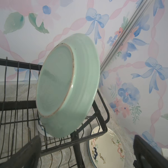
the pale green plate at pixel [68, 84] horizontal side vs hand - Left
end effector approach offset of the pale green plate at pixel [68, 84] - 7.0 cm
